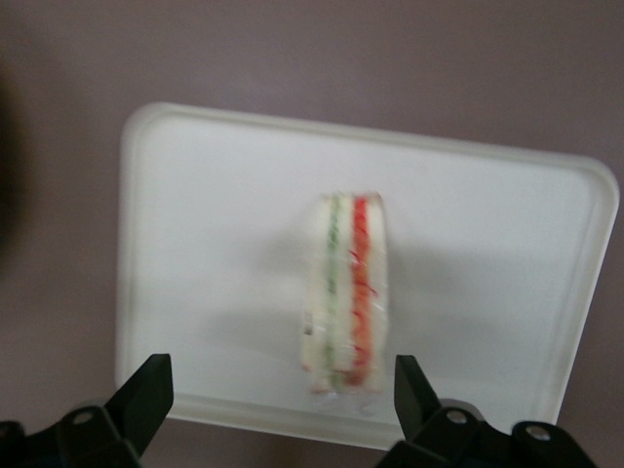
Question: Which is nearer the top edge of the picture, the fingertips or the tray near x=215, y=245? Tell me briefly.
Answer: The tray near x=215, y=245 is nearer the top of the picture than the fingertips.

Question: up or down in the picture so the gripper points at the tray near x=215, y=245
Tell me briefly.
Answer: The gripper should go up.

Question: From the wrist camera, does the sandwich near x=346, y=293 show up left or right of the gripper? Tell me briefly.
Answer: Right, judging by the image.

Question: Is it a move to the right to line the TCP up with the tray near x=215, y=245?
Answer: No.

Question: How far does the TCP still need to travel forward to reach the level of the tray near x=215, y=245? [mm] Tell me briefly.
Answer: It's 155 mm.

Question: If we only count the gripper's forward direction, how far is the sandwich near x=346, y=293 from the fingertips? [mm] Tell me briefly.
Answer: Still 122 mm.

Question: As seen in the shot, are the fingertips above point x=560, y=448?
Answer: Yes.

